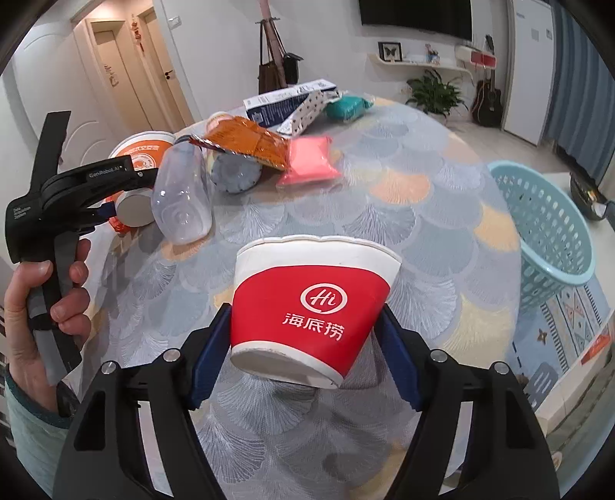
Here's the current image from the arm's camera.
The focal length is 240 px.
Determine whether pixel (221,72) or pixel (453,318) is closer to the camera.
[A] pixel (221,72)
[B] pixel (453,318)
[B]
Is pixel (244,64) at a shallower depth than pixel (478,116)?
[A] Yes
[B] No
[A]
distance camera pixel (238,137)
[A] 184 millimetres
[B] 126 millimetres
[A]
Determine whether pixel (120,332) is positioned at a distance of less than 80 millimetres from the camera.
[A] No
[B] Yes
[A]
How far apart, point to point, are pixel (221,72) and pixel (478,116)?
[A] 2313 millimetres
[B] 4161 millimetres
[A]
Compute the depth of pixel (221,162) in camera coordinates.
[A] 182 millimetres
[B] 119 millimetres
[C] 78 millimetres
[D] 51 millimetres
[A]
